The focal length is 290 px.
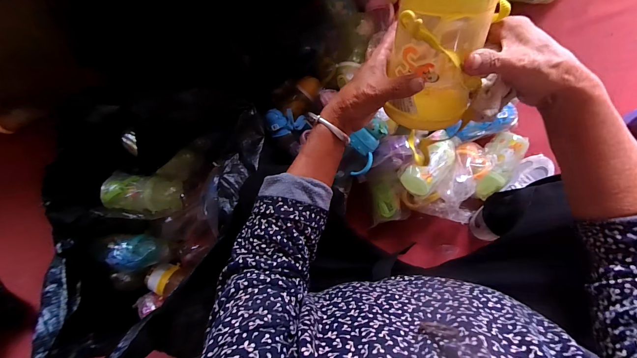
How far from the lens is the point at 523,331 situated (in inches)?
9.28

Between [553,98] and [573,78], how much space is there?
0.023m

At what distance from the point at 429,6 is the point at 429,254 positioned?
2.164ft

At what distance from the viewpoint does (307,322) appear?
24.6 centimetres

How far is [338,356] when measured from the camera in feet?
0.715

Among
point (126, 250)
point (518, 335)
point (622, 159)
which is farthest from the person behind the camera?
point (126, 250)

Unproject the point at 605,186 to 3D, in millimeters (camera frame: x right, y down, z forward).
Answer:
(271, 7, 272)

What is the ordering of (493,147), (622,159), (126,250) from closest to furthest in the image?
1. (622,159)
2. (126,250)
3. (493,147)

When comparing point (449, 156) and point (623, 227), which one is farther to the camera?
point (449, 156)

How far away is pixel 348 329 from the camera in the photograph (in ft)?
0.818

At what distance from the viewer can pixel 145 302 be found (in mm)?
662

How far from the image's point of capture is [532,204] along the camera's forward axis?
423 millimetres

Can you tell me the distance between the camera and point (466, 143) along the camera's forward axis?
0.717 m

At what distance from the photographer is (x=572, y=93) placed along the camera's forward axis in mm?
261

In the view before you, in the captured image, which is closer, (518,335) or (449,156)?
(518,335)

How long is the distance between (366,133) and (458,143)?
230mm

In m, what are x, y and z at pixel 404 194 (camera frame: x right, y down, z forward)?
(0.220, 0.041, 0.738)

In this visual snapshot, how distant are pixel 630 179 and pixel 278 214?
0.330 m

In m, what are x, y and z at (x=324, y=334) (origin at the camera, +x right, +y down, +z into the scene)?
(0.005, 0.134, 0.248)

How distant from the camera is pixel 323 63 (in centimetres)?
82.9

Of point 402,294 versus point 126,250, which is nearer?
point 402,294

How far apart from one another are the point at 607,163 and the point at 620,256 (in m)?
0.090

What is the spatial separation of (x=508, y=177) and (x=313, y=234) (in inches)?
23.29
